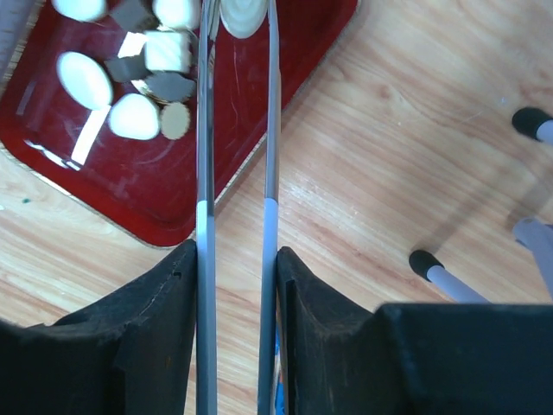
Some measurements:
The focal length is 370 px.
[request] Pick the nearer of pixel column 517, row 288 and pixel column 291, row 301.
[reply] pixel column 291, row 301
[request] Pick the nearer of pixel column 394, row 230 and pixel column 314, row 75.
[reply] pixel column 314, row 75
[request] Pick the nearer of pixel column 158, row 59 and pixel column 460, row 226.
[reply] pixel column 158, row 59
